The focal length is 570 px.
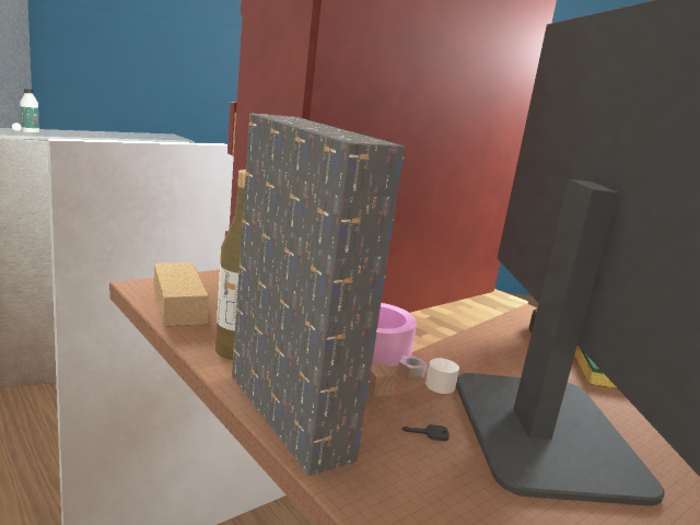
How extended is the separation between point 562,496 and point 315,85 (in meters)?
0.510

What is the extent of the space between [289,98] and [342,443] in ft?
1.338

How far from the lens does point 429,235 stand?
0.906m

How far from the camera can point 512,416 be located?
0.651 meters

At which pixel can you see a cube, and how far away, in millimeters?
[382,381], 669 millimeters

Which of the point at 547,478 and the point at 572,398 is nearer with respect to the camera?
the point at 547,478

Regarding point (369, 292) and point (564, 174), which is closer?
point (369, 292)

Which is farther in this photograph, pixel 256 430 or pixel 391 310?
pixel 391 310

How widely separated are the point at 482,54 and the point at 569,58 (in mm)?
201

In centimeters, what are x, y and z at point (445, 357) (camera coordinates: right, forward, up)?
(13.3, 79.7, -13.1)

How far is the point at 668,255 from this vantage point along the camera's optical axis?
45.1cm

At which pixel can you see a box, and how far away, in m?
(313,280), 0.495 m

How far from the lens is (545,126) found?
727 millimetres

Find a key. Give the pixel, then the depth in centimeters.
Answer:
(431, 432), 61.2 centimeters

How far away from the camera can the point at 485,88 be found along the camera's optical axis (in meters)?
0.883

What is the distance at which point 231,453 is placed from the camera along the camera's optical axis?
5.238 feet

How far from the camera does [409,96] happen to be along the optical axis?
78.4cm

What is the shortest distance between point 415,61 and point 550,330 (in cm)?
40.3

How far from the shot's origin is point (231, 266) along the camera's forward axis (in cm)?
67.9

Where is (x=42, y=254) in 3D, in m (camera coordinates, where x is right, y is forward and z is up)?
(-1.099, 2.050, 0.029)
